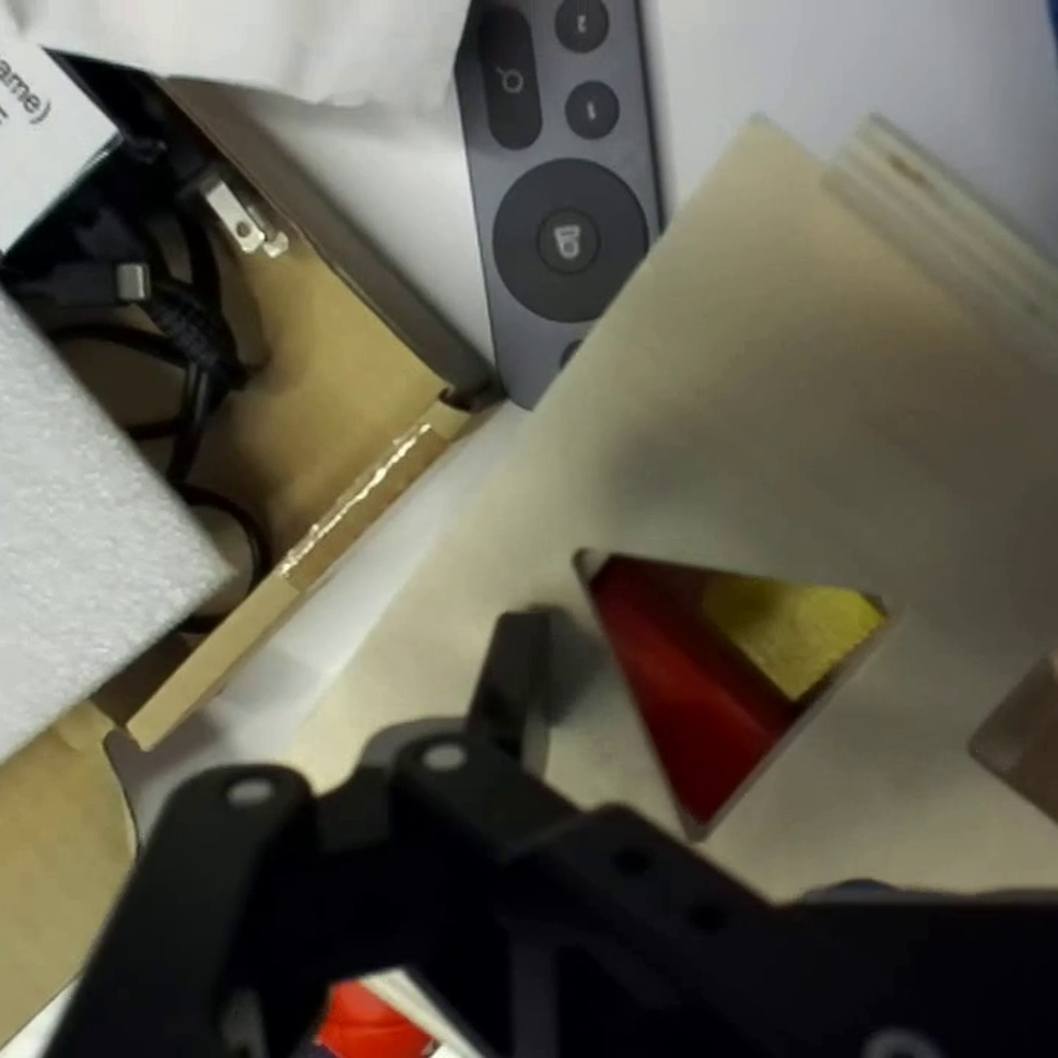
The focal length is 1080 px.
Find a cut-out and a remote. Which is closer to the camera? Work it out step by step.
Cut-out: pixel (736, 644), depth ≈ 16.5 cm
Remote: pixel (547, 75), depth ≈ 26.1 cm
Depths: 16.5 < 26.1
Closer to the camera: cut-out
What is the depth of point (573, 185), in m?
0.27
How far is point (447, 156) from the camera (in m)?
0.27
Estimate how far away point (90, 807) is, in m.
0.27
